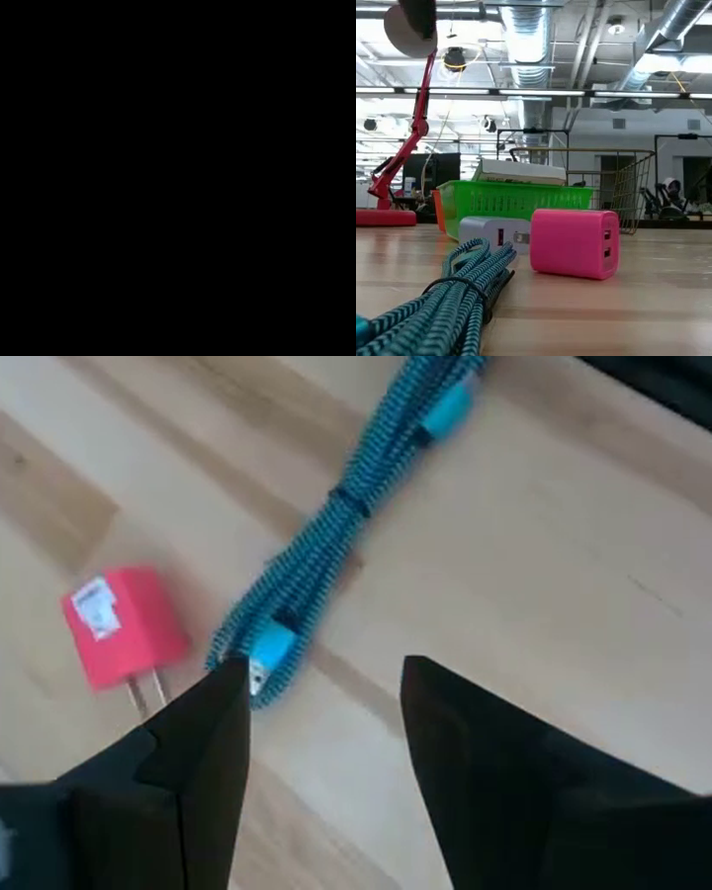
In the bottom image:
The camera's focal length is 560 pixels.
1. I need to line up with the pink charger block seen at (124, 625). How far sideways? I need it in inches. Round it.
Left 3 inches.
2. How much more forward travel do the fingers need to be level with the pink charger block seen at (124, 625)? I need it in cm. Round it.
9 centimeters.
